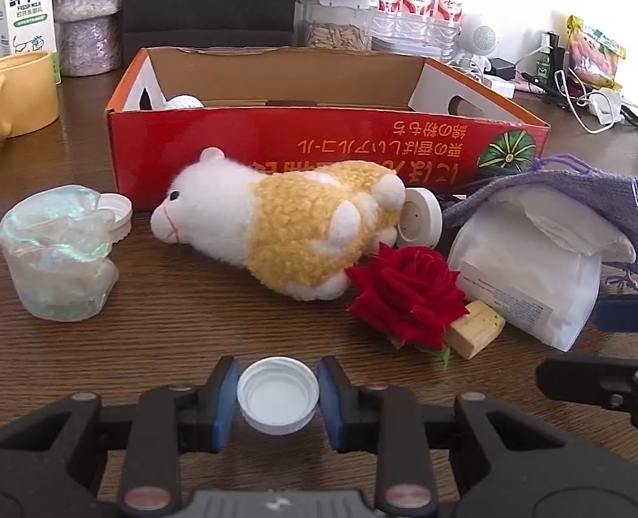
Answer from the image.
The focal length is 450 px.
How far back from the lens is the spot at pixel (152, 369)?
The depth is 7.1 in.

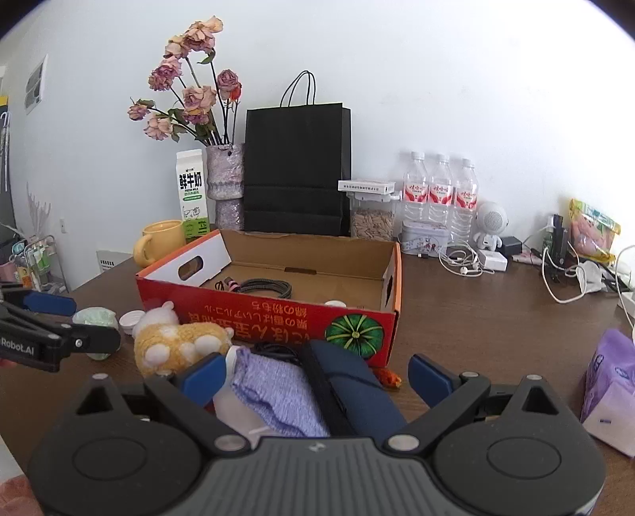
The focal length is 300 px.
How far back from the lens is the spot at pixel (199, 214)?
The depth is 28.1 in.

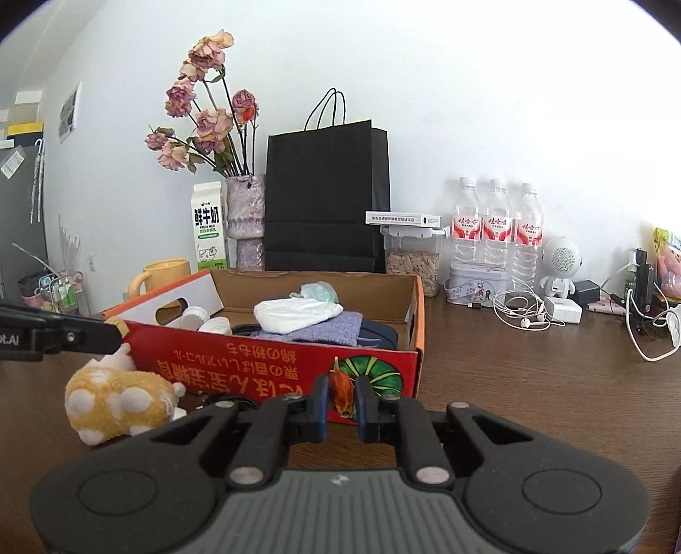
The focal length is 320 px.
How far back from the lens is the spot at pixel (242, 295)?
The depth is 18.9 in.

